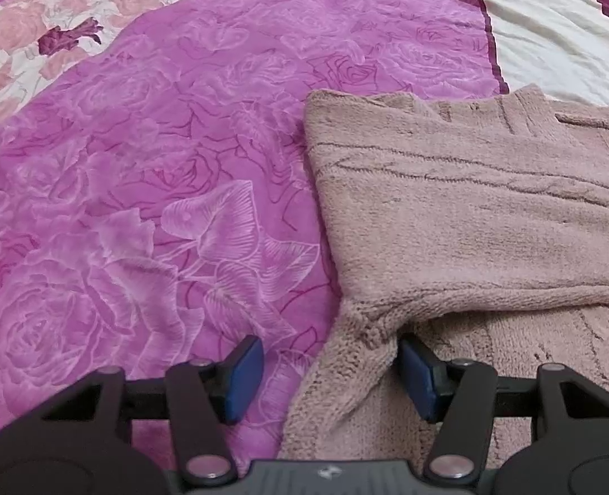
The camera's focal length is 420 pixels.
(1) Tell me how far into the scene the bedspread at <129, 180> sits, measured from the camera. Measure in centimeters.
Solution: about 22.5 cm
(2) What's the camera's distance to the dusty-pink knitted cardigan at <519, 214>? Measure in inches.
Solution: about 7.5 in
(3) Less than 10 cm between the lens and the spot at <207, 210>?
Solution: nope
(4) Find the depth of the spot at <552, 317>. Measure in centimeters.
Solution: about 16.0 cm
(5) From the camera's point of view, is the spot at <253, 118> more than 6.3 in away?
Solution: yep
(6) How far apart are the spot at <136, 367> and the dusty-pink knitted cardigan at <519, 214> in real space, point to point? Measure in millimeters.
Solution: about 190 mm
